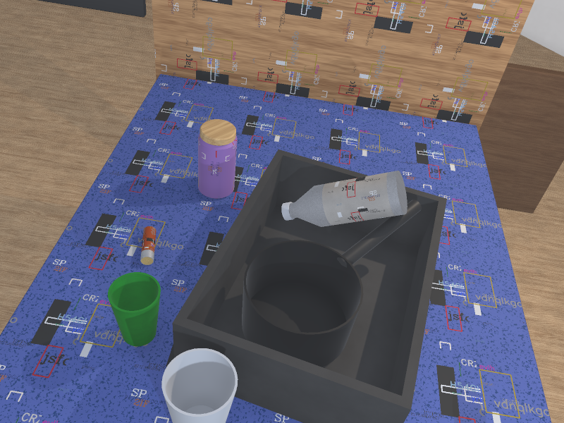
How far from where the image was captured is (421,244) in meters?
0.946

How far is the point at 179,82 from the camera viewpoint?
1.309m

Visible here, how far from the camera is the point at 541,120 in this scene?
2.056 m

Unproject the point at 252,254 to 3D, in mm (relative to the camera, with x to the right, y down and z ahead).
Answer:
(-51, 73, 922)

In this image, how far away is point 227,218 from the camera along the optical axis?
0.983 metres

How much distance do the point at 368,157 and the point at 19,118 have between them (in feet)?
6.286

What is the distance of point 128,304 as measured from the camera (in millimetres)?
776

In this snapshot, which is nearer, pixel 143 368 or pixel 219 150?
pixel 143 368

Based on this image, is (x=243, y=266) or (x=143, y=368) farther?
(x=243, y=266)

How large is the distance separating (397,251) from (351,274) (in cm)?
19.4

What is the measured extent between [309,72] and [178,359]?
0.834 meters

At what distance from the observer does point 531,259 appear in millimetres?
2148

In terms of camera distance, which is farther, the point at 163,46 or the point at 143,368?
the point at 163,46

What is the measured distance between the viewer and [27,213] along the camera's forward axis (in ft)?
6.668

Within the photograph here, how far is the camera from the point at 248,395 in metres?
0.718

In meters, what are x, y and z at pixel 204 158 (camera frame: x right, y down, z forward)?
(-0.136, -0.094, 0.955)

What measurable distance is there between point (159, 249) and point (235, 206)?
0.170m
